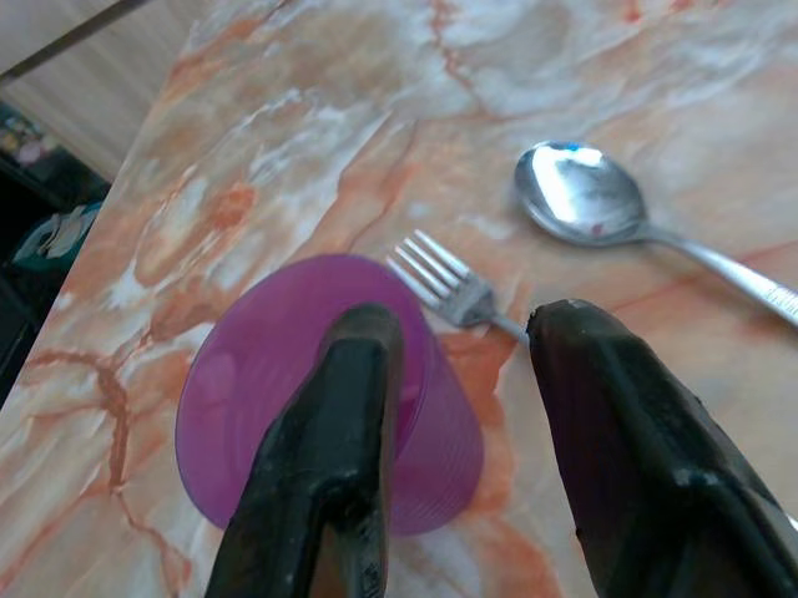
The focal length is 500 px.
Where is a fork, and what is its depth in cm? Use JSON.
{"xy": [444, 283], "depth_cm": 22.7}
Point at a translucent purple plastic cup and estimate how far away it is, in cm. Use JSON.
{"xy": [256, 358], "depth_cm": 14.4}
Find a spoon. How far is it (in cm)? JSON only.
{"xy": [577, 193], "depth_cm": 19.9}
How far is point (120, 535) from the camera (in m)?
0.233
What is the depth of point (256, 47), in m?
0.467
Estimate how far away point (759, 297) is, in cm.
16.5
